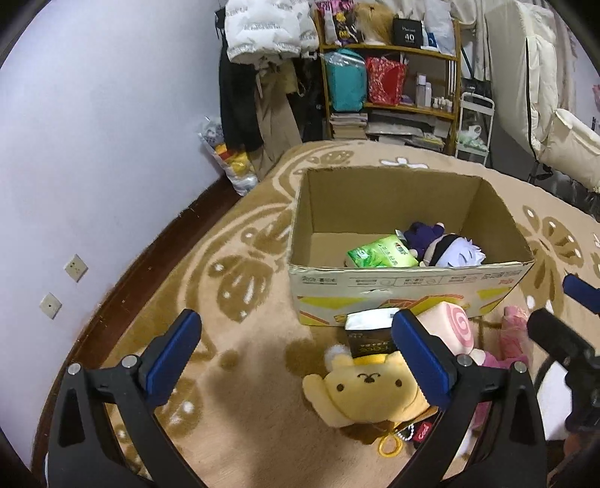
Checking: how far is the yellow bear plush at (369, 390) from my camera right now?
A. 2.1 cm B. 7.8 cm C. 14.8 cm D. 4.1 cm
C.
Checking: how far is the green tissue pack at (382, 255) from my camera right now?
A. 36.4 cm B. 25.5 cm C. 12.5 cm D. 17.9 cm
B.
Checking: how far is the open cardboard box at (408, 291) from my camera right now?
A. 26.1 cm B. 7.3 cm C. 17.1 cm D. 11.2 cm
C.
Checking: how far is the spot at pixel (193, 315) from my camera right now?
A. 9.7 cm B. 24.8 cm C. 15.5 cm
A.
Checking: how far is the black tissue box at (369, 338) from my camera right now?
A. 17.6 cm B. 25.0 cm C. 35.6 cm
A.
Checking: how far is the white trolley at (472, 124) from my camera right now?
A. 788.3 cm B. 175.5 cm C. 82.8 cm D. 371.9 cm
C.
